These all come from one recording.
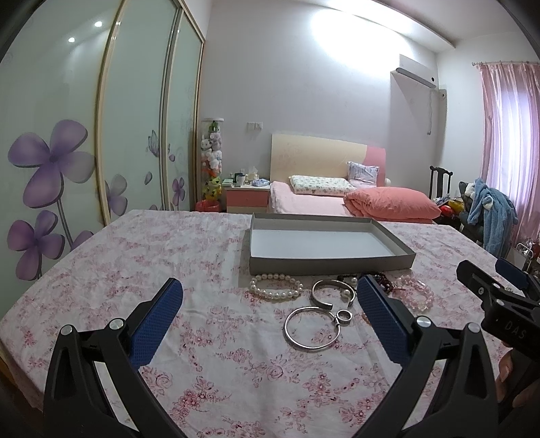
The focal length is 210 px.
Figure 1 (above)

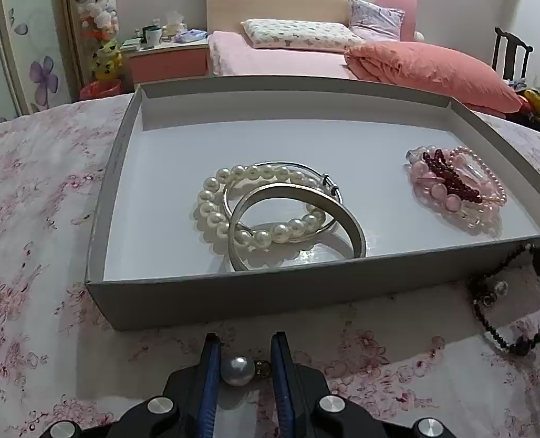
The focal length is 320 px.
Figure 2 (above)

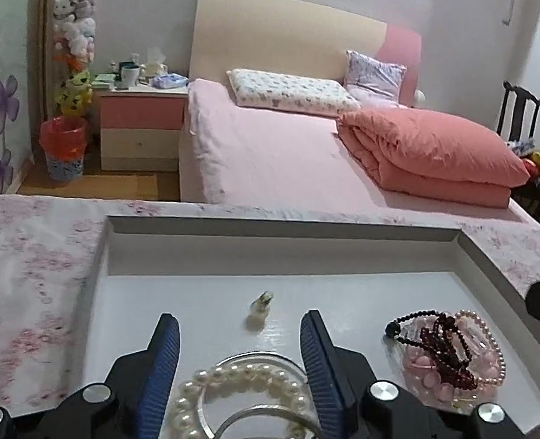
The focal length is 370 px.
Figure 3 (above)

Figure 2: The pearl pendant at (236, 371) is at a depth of 0.11 metres.
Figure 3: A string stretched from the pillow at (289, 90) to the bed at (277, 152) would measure 0.61 metres.
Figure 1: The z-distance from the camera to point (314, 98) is 2.14 metres.
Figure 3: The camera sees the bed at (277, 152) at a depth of 1.31 metres.
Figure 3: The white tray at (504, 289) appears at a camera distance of 0.28 metres.
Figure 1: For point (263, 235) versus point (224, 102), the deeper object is point (224, 102).
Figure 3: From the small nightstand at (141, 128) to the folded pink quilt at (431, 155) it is 1.38 metres.
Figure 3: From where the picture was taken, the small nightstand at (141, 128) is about 1.77 metres away.
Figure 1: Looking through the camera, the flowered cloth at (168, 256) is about 0.36 metres away.
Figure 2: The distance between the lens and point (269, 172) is 0.20 metres.
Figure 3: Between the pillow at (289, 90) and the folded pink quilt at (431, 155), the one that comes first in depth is the folded pink quilt.
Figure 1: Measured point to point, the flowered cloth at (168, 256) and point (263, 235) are 0.21 metres apart.
